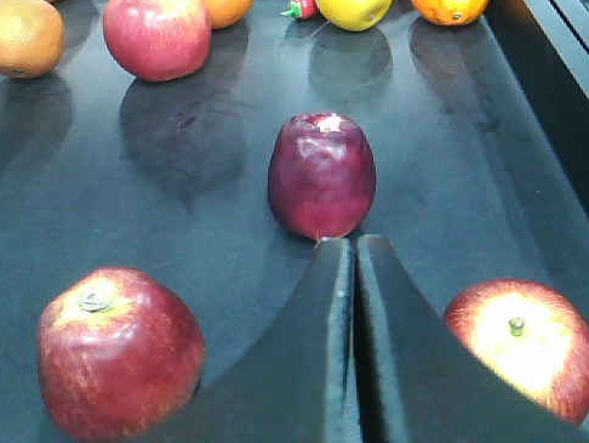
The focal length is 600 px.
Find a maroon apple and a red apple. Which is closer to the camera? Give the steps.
Maroon apple: at (321, 179), depth ~ 37.7 cm
Red apple: at (120, 339), depth ~ 27.0 cm
Depths: 27.0 < 37.7
Answer: red apple
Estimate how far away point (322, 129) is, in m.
0.389
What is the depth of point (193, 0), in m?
0.553
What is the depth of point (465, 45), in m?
0.656
